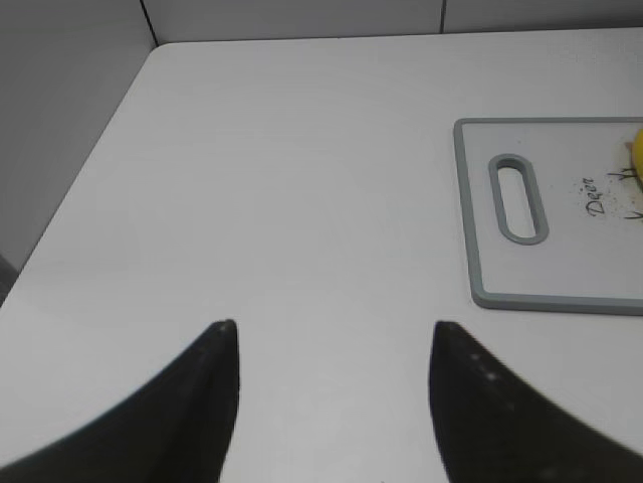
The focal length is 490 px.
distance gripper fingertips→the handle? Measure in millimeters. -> 410
